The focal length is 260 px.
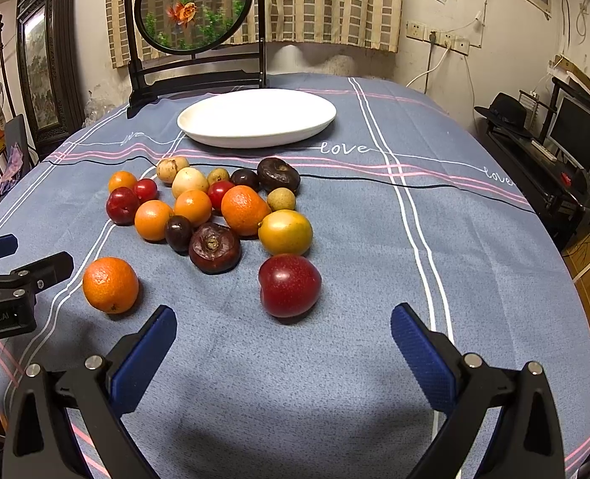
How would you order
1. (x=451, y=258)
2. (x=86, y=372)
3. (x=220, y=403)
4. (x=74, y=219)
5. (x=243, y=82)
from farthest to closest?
(x=243, y=82) → (x=74, y=219) → (x=451, y=258) → (x=220, y=403) → (x=86, y=372)

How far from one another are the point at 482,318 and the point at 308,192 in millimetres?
206

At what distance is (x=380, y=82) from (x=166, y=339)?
73.7cm

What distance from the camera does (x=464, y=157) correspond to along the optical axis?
32.4 cm

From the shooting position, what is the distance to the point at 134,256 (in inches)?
7.82

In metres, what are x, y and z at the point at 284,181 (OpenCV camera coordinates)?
(-0.010, -0.056, 0.246)

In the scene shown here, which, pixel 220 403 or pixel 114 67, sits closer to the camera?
pixel 220 403

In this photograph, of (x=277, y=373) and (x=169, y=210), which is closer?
(x=277, y=373)

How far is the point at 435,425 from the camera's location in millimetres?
110

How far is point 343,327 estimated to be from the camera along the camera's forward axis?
0.16 meters

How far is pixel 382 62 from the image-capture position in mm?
940

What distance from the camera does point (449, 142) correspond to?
0.36 meters

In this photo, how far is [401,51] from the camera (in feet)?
2.89

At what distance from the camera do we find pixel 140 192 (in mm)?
243

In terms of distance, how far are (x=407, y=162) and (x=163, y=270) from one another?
0.30 meters

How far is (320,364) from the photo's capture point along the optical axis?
0.15 m

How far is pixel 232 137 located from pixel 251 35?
0.89 m

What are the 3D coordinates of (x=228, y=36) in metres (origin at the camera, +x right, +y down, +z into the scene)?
(-0.147, -0.458, 0.439)

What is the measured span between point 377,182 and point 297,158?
0.333 feet

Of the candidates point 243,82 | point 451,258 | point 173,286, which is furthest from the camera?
point 243,82

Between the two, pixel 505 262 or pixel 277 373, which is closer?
pixel 277 373

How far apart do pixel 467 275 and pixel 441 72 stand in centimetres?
123.3

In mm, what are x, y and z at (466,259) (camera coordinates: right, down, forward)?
(156, 19, 198)
